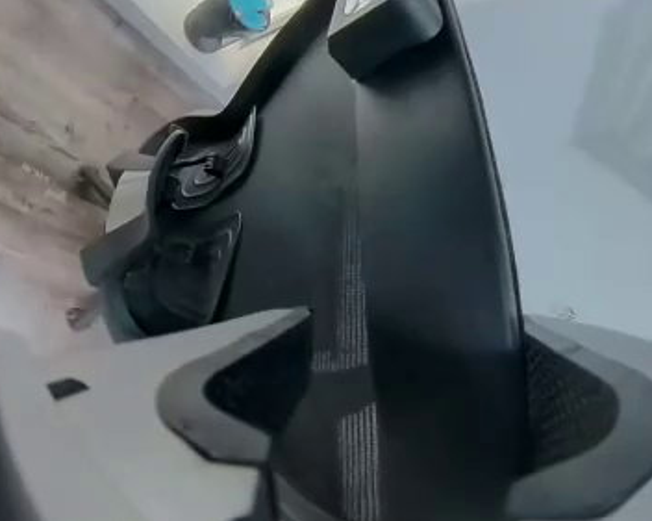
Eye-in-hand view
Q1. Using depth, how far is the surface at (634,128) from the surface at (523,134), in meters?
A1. about 0.748 meters

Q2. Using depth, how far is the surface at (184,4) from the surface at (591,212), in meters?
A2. about 2.138 meters

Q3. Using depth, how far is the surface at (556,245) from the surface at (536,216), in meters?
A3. about 0.191 meters

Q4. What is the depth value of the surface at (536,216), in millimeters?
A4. about 1170 millimeters

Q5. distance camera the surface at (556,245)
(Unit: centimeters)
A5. about 110.0 centimeters

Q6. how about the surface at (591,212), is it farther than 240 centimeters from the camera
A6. nope

